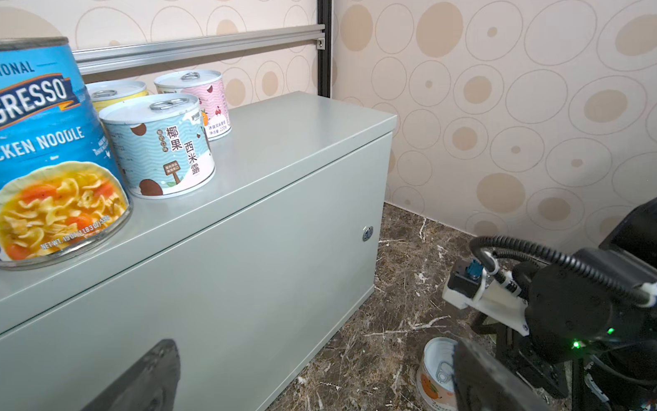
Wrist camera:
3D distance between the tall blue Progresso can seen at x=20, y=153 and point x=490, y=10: 76 cm
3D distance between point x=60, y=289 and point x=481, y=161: 80 cm
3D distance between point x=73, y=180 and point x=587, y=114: 80 cm
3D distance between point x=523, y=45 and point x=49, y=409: 84 cm
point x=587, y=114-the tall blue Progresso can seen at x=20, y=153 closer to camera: The tall blue Progresso can seen at x=20, y=153
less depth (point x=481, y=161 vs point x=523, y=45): Point x=523, y=45
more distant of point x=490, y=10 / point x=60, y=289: Point x=490, y=10
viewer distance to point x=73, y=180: 16 cm
